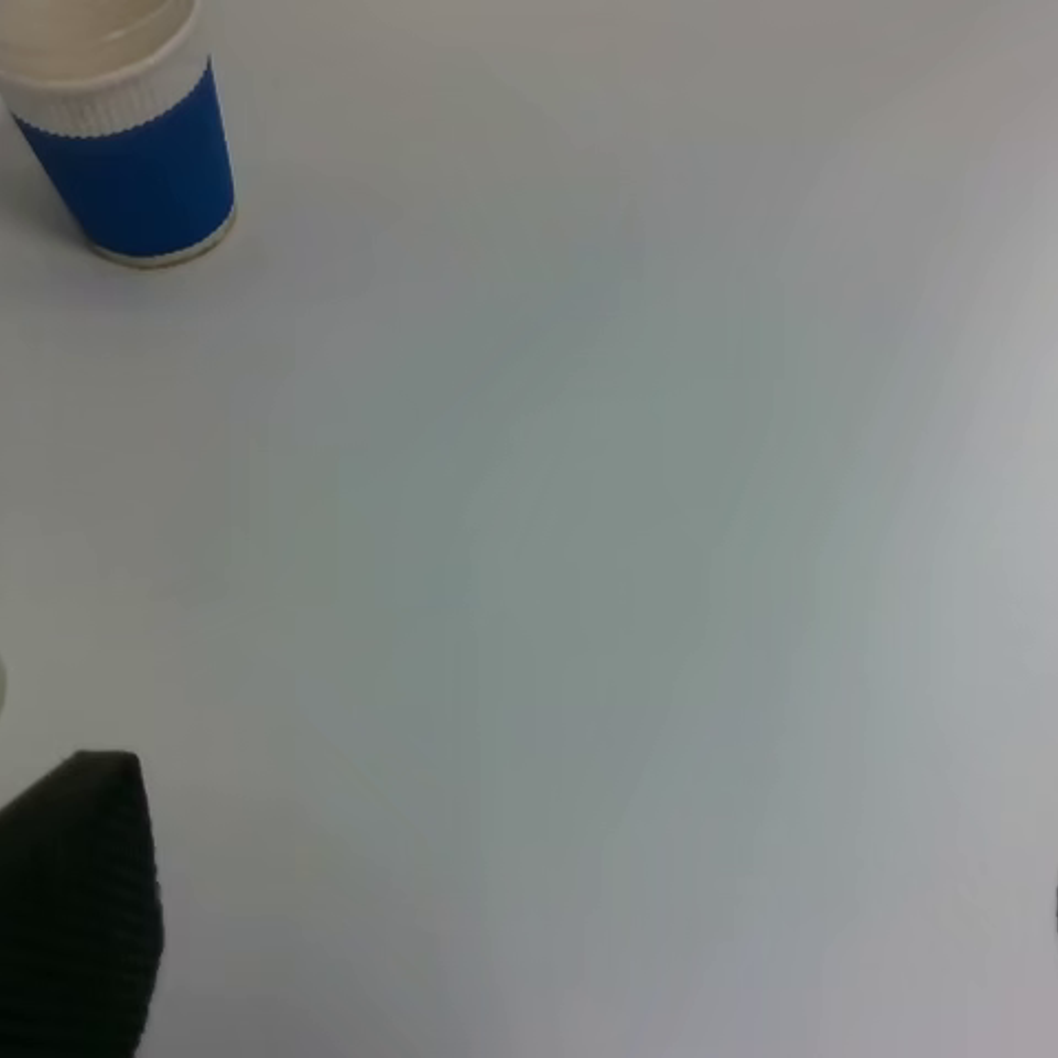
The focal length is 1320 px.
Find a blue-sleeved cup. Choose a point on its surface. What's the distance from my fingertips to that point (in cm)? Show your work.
Where the fingertips would meet: pixel (625, 878), depth ≈ 12.0 cm
Blue-sleeved cup: pixel (104, 82), depth ≈ 41.1 cm
Ahead = object depth − fingertip depth = 41.1 − 12.0 = 29.1 cm
Right of the fingertips ≈ -14.8 cm
Down from the fingertips ≈ -17.0 cm
Total distance = √(ahead² + right² + down²) = √(29.1² + (-14.8)² + (-17.0)²) = 36.8 cm
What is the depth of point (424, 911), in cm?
34.6
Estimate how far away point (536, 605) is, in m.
0.401
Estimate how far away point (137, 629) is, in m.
0.399
